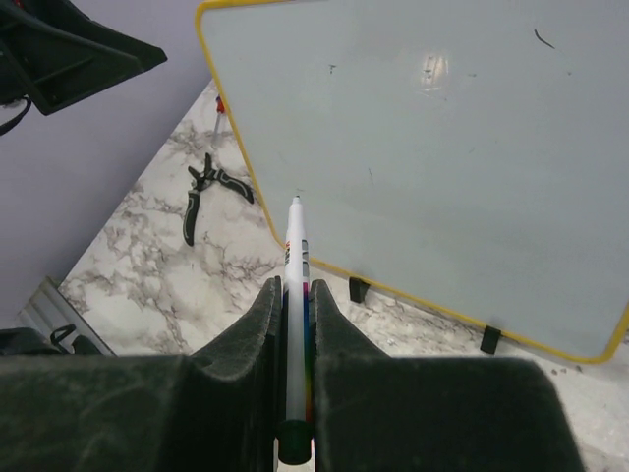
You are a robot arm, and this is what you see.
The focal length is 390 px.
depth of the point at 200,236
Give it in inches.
23.2 inches.
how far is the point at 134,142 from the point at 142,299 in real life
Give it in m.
0.336 metres.
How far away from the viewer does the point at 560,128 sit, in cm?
20.4 centimetres.
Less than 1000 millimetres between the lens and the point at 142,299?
Yes.
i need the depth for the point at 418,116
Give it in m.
0.253 metres.
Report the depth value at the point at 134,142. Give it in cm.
74.3 centimetres.
